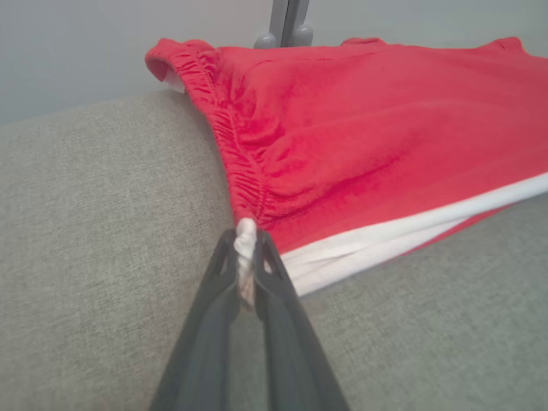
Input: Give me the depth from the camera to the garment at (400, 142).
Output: ~15.7 centimetres
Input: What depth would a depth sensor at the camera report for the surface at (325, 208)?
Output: ~13.3 centimetres
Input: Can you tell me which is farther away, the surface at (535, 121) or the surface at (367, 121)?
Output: the surface at (535, 121)
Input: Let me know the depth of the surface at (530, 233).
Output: ~15.3 centimetres
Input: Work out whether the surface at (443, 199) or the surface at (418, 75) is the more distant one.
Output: the surface at (418, 75)
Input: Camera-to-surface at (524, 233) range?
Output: ~15.2 centimetres
